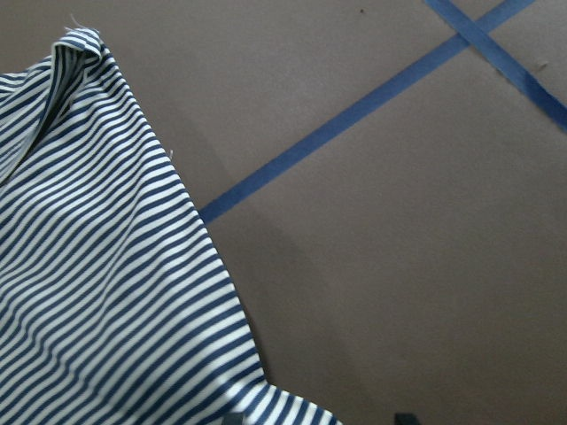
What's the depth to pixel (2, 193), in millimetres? 238 millimetres
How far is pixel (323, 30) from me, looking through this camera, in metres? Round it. 0.24 metres
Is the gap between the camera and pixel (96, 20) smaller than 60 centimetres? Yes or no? yes
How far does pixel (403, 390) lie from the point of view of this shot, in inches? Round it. 7 inches
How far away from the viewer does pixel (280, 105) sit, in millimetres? 231 millimetres
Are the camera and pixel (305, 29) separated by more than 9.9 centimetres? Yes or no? yes
